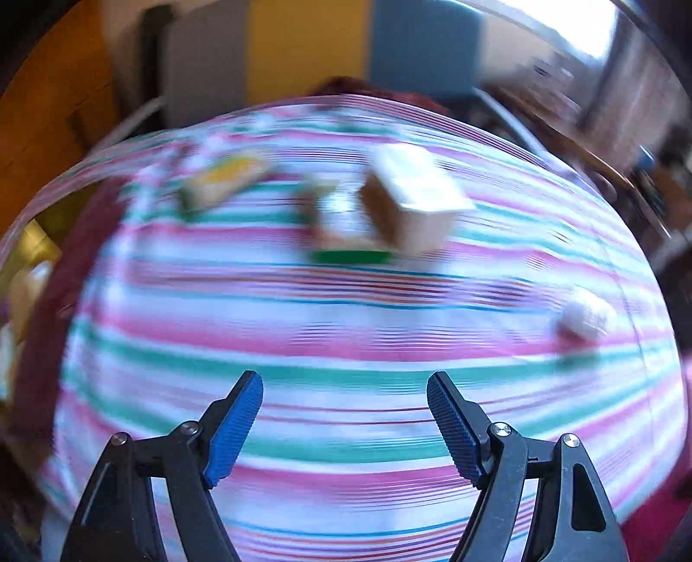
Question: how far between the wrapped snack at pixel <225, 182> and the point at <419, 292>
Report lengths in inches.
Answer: Approx. 7.9 in

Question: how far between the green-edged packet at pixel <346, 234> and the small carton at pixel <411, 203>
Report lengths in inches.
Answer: Approx. 2.0 in

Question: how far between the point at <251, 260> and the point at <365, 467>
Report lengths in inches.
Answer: Approx. 6.3 in

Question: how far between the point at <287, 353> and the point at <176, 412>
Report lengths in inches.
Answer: Approx. 3.3 in

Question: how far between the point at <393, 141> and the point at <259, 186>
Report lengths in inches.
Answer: Approx. 7.2 in

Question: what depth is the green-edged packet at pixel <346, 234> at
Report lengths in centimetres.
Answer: Approx. 18.5 cm

